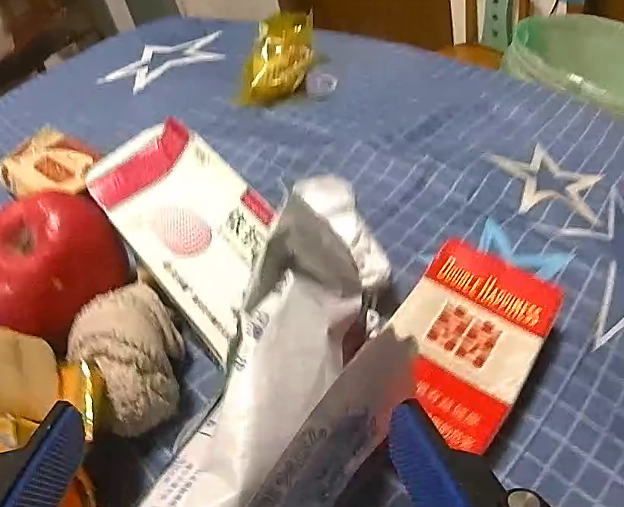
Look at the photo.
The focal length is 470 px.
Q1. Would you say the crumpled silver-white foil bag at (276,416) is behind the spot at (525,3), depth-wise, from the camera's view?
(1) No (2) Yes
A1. (1) No

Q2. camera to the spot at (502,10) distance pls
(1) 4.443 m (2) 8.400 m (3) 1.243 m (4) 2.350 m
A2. (3) 1.243 m

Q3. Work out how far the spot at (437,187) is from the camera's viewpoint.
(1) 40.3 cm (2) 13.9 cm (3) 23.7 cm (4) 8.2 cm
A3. (3) 23.7 cm

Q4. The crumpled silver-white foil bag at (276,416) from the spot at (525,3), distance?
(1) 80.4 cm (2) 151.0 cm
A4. (2) 151.0 cm

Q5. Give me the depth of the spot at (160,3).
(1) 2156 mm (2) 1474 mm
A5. (1) 2156 mm

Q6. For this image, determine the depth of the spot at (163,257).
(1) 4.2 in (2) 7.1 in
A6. (2) 7.1 in

